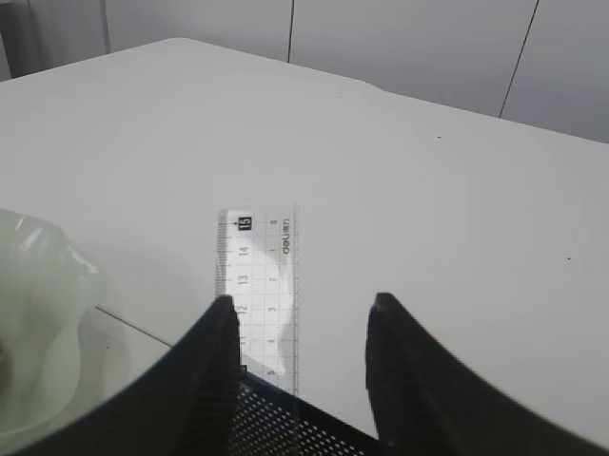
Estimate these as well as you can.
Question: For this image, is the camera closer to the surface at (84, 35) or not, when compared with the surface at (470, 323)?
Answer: no

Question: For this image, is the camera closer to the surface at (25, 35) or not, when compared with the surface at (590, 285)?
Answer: no

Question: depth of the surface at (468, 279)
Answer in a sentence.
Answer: I'd estimate 379 mm.

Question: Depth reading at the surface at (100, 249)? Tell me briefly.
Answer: About 372 mm.

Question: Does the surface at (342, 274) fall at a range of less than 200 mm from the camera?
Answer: no

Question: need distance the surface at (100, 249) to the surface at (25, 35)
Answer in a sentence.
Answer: It's about 1269 mm.

